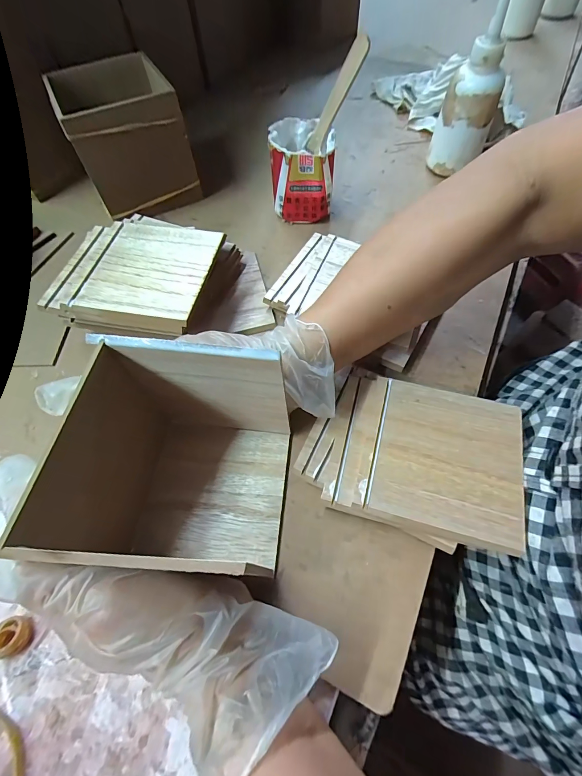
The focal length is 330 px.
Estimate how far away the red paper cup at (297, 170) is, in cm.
37.0
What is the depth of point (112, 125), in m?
0.327
